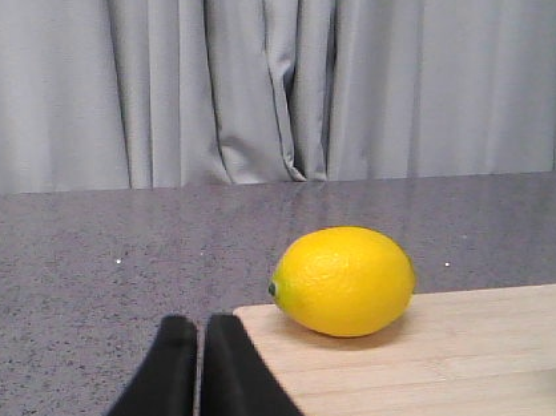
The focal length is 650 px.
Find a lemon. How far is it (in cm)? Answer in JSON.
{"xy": [343, 281], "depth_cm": 37.0}
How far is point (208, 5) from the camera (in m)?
0.706
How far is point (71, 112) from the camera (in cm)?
71.4
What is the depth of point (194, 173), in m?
0.750
